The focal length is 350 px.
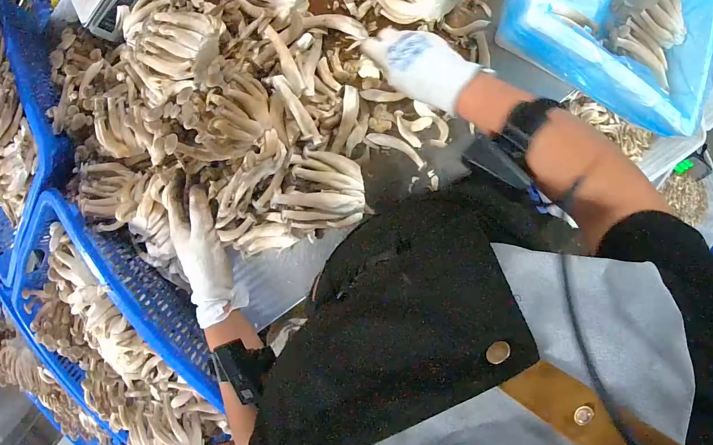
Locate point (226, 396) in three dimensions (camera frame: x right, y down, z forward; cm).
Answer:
(-15.8, 20.7, 36.3)

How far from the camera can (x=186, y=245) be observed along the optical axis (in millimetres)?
368

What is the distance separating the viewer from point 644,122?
36.1 centimetres

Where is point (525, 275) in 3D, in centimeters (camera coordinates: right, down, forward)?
(10.8, 3.6, 20.7)

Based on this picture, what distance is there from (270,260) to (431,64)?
411mm

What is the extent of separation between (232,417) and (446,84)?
1.500 feet

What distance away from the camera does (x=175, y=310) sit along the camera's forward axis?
59.5 cm

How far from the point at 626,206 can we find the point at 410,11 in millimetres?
337

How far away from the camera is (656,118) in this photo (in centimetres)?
33.4

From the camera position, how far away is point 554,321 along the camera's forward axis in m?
0.181

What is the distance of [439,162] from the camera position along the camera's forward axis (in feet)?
1.689

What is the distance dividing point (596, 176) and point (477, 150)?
119mm

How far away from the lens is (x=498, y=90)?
0.318 m

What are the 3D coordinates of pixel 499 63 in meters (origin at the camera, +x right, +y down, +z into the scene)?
(0.242, -0.274, 0.527)

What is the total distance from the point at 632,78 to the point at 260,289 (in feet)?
2.154

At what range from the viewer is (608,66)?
298mm

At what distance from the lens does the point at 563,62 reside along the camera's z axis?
330 millimetres
